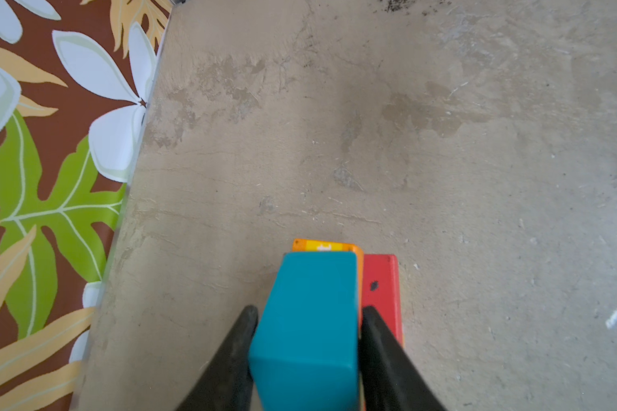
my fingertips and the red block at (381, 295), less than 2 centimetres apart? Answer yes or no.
no
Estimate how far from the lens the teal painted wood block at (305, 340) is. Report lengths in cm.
8.0 centimetres
